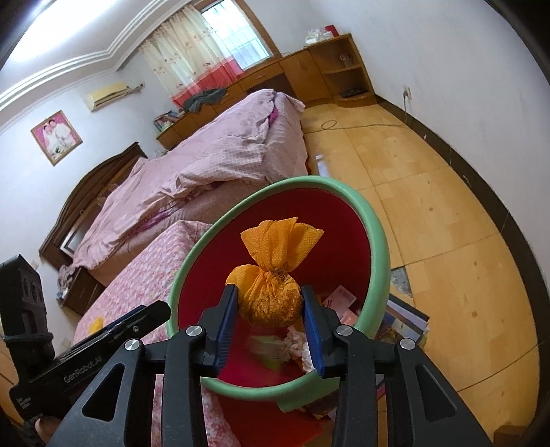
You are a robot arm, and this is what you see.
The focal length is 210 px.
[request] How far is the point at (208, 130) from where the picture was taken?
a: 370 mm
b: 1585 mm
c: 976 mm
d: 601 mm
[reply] b: 1585 mm
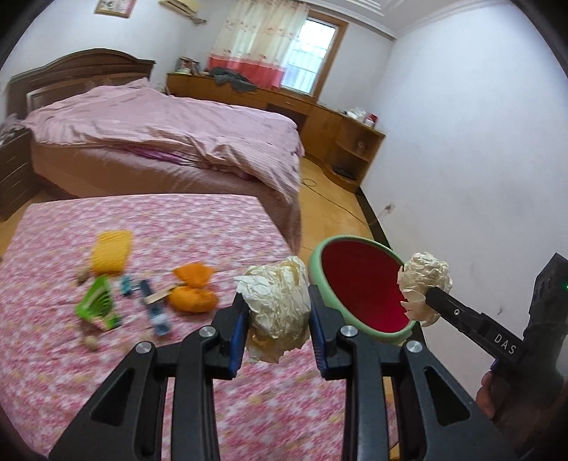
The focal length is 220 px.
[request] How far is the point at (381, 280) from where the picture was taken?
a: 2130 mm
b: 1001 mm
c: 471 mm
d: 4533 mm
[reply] c: 471 mm
